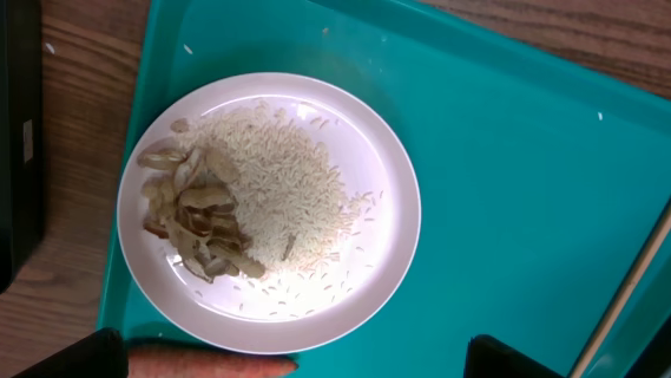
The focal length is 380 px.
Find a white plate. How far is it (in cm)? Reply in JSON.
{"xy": [244, 320], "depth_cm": 27.6}
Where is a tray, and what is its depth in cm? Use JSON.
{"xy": [535, 139], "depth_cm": 25.1}
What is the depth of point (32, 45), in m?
0.203
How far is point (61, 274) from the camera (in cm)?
26.3
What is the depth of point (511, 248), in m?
0.278
